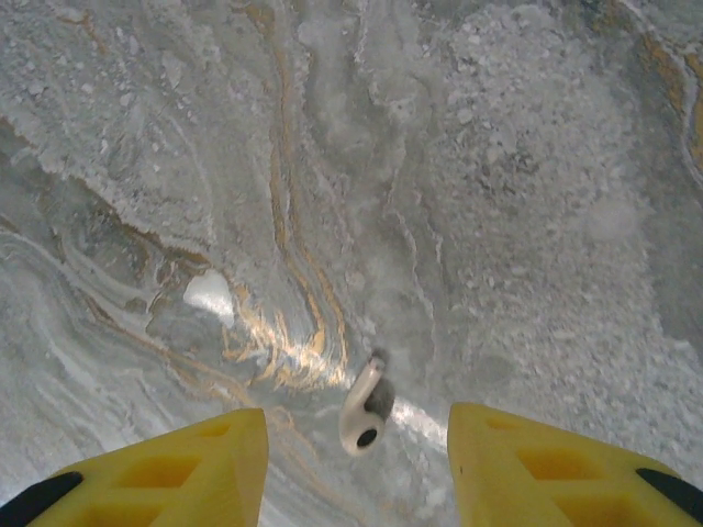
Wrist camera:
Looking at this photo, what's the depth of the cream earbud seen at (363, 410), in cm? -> about 15 centimeters
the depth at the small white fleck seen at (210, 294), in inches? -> about 6 inches
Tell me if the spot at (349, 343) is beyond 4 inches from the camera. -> yes
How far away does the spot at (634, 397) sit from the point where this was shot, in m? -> about 0.12 meters
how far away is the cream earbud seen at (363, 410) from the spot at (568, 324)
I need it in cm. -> about 7 centimeters
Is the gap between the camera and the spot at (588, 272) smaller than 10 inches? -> yes
